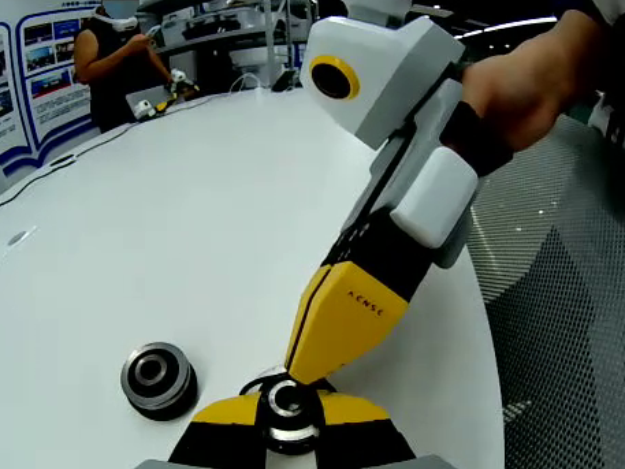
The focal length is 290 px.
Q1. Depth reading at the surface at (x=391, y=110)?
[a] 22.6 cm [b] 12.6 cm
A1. b

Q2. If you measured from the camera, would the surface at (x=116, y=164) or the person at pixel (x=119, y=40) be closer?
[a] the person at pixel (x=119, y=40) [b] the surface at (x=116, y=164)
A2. b

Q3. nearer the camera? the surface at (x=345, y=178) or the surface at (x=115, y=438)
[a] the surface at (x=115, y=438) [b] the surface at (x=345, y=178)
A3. a

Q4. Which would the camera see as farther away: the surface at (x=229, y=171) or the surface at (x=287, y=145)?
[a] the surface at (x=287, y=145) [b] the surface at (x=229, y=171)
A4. a

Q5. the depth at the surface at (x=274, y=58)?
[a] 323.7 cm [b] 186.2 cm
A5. b

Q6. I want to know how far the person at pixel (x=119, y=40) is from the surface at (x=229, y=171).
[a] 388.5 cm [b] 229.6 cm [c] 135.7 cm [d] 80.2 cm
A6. c

